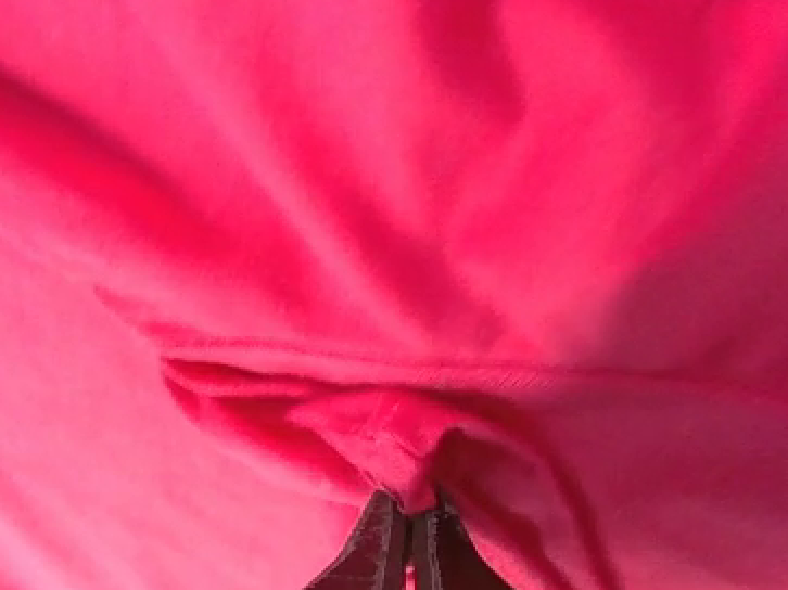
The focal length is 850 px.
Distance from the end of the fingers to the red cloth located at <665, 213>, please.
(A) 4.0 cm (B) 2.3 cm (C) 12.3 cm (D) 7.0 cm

(D)

